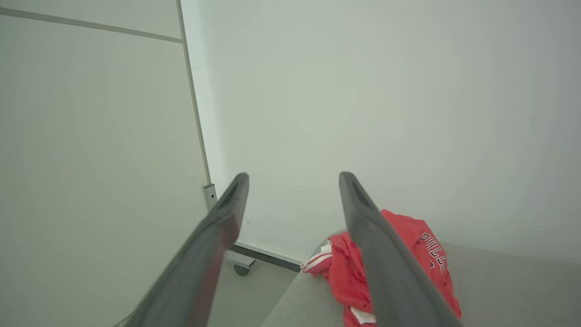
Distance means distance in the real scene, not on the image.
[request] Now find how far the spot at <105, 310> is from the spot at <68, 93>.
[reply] 613 mm
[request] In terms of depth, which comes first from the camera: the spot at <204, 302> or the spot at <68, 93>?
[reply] the spot at <204, 302>
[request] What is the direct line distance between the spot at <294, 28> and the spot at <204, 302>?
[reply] 774 mm
